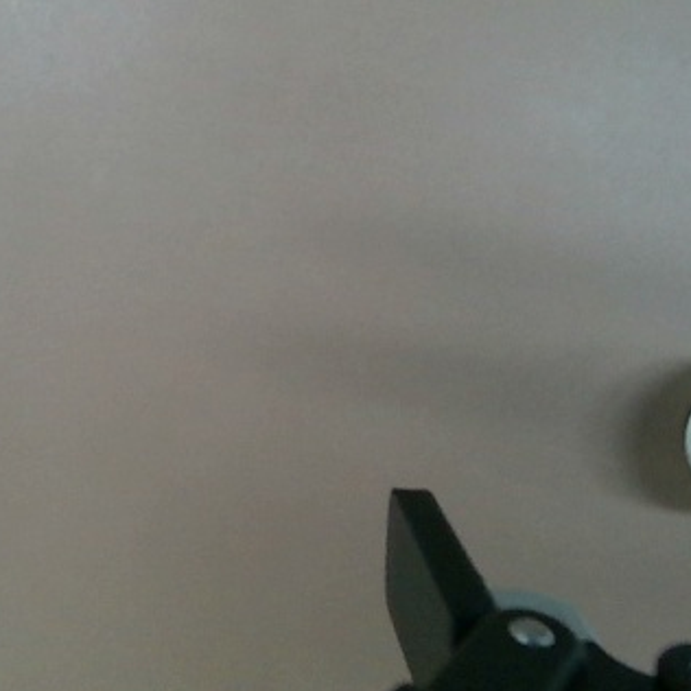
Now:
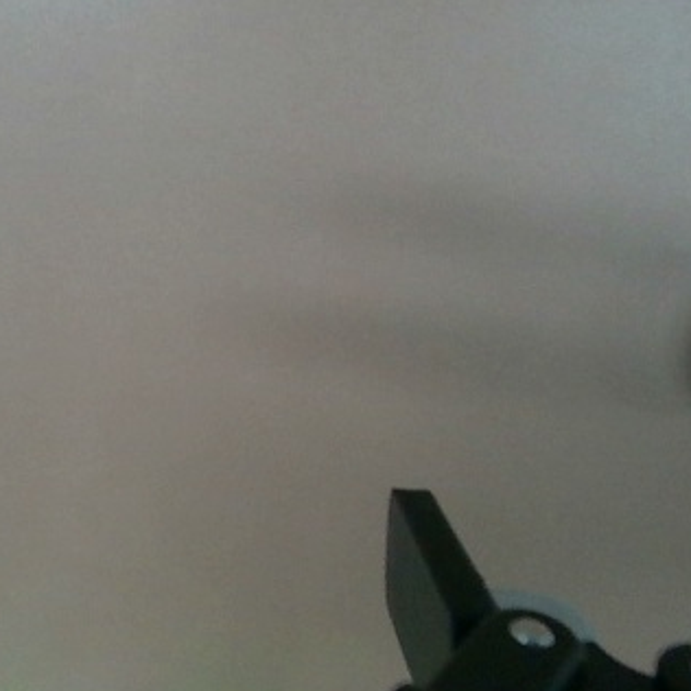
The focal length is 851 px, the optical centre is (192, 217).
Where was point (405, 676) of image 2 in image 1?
on the gripper
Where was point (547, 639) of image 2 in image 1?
on the gripper
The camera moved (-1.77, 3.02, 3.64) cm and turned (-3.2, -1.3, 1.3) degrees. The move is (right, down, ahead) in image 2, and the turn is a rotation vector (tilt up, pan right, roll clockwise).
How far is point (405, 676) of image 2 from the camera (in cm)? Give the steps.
Same point in image 1: it moves with the camera, so can't triangulate
Estimated depth ≈ 65.3 cm
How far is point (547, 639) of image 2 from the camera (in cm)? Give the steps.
Same point in image 1: it moves with the camera, so can't triangulate
Estimated depth ≈ 10.2 cm
